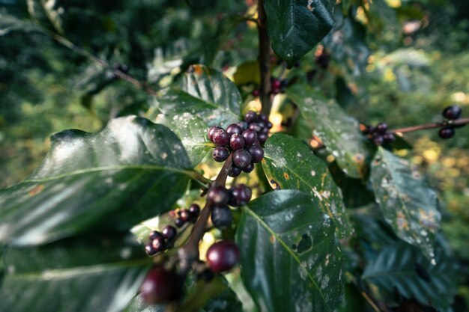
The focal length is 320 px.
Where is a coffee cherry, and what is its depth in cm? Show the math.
Pixel: (160, 286)
Opposite edges: (141, 292), (179, 280)
Apparent span = sqrt((179 - 141)**2 + (292 - 280)**2) = 40 px
Actual span ~ 1.4 cm
Distance from the camera = focal length * actual span / apparent span = 320 * 1.4 / 40 = 11.2 cm
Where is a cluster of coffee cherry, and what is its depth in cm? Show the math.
Pixel: (240, 142)
Opposite edges: (219, 161), (267, 117)
Apparent span = sqrt((267 - 219)**2 + (161 - 117)**2) = 65 px
Actual span ~ 3.7 cm
Distance from the camera = focal length * actual span / apparent span = 320 * 3.7 / 65 = 18.2 cm
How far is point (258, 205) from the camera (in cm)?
15.7
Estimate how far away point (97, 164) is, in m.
0.145
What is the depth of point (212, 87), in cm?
25.0
